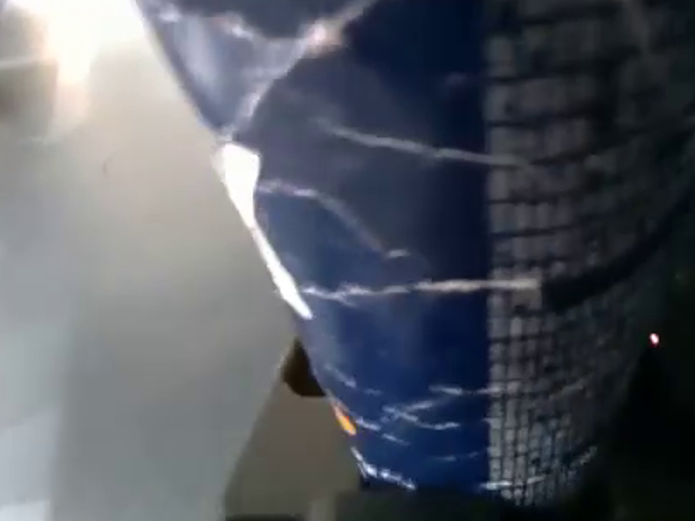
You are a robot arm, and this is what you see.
**Question:** From the camera's point of view, how much farther is the point at <203, 214> than the point at <81, 478> in cm? Roughly is fine. Format: JSON
**Answer:** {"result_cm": 8}

**Question:** Given the point at <62, 160> and the point at <136, 516>, return the one closer to the camera. Format: JSON
**Answer:** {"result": "point at <136, 516>"}

**Question:** what depth is the point at <133, 330> at
Measure in cm. Roughly is fine. Format: JSON
**Answer:** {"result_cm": 23}

